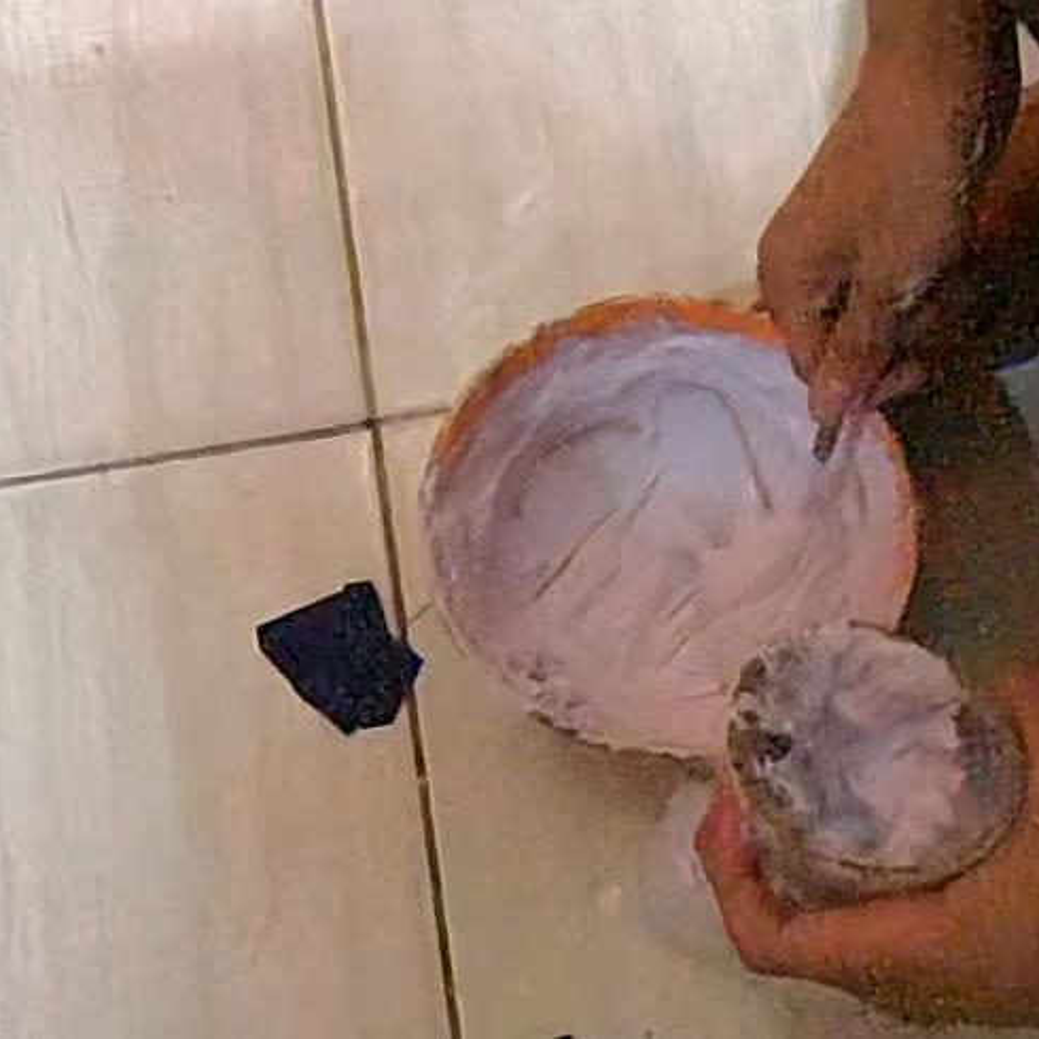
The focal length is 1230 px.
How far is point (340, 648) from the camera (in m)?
0.50
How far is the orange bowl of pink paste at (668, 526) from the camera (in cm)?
47.2
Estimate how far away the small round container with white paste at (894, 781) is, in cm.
37.7
